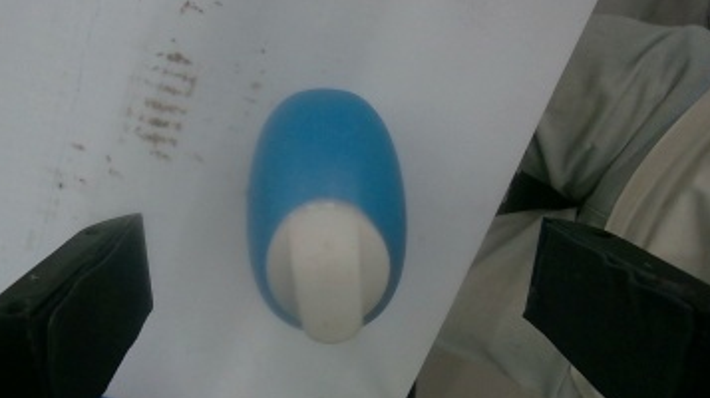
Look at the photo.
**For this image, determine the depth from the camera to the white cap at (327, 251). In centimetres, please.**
10.8 cm

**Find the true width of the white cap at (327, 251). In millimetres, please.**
33 mm

